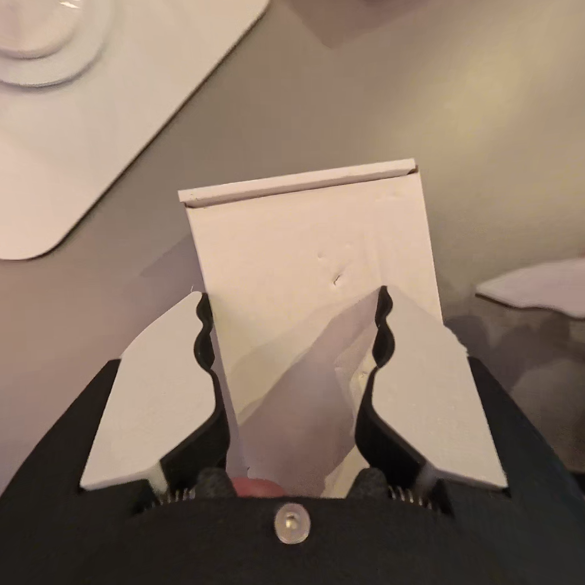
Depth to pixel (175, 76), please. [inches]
6.9 inches or so.
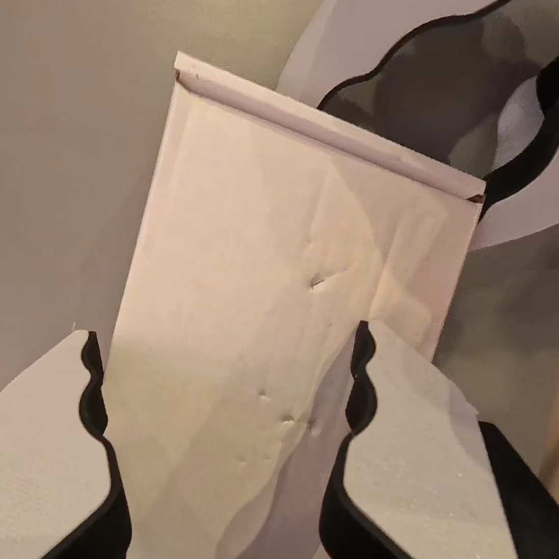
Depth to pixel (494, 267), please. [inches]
8.6 inches or so.
